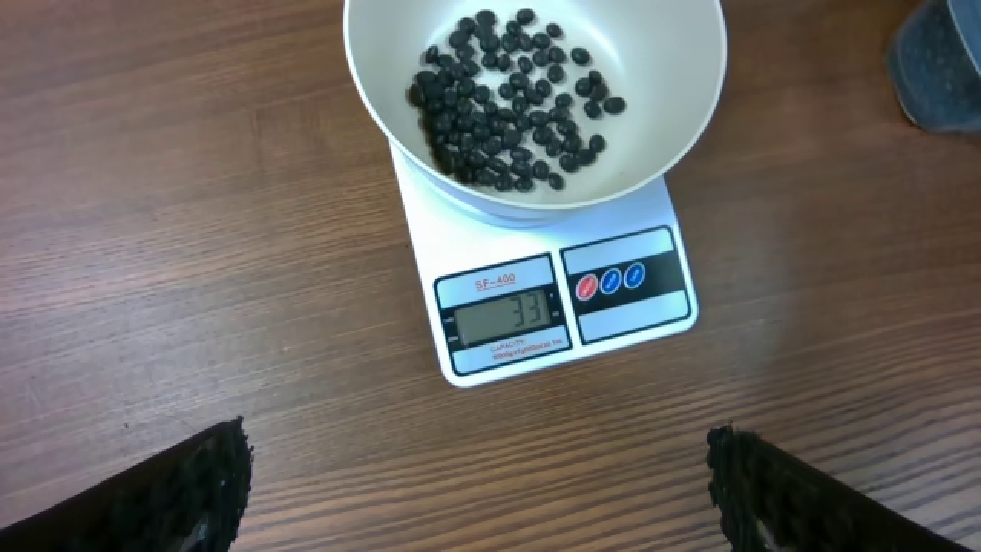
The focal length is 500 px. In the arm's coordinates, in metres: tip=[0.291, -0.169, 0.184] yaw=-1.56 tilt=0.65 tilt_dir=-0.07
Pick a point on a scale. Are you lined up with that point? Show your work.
Scale: at (567, 290)
Spot straight below the gripper: (469, 401)
Error right in the image ≈ 0.054 m
Error up in the image ≈ 0.061 m
Image right, in the arm's axes = (cos(yaw), sin(yaw)) = (cos(-1.56), sin(-1.56)) = (0.011, -1.000)
Image up, in the arm's axes = (-sin(yaw), cos(yaw)) = (1.000, 0.011)
Move = error right × image right + error up × image up = 0.054 × (0.011, -1.000) + 0.061 × (1.000, 0.011) = (0.062, -0.053) m
New position = tip + move = (0.291, -0.169) + (0.062, -0.053) = (0.353, -0.222) m
Length of the move = √(0.062² + (-0.053)²) = 0.082 m
Lined up (within 0.02 m)? 0.082 ≥ 0.02, so no
